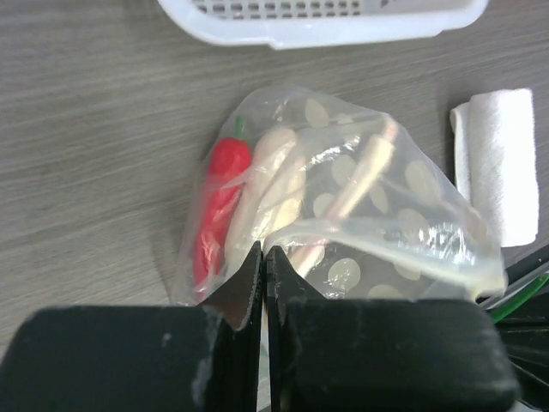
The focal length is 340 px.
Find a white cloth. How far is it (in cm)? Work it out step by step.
Position in the image: (494, 150)
Endpoints: (490, 93), (502, 247)
Size in the image = sqrt((502 - 490)^2 + (247 - 93)^2) = 154 px
Actual size: about 17.1 cm
Distance from the camera = focal length * actual size / size in the image = 340 * 17.1 / 154 = 37.8 cm
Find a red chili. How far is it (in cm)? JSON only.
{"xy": [232, 154], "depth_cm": 26.6}
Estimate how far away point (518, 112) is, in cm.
35.6
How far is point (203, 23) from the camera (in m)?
0.18
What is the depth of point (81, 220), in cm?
25.7
